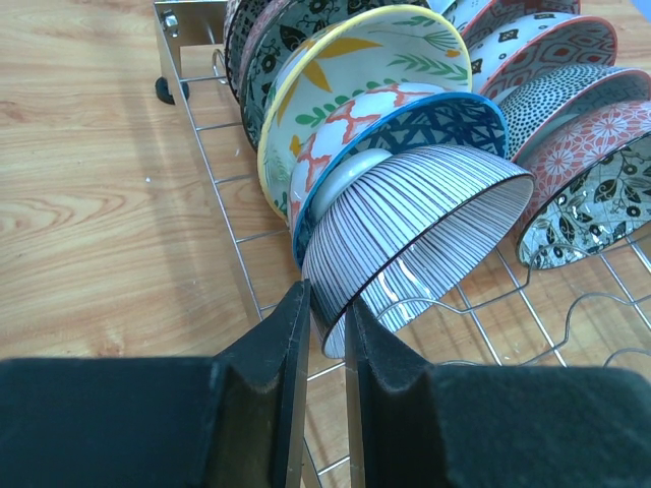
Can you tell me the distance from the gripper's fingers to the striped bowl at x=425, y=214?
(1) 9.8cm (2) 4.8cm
2

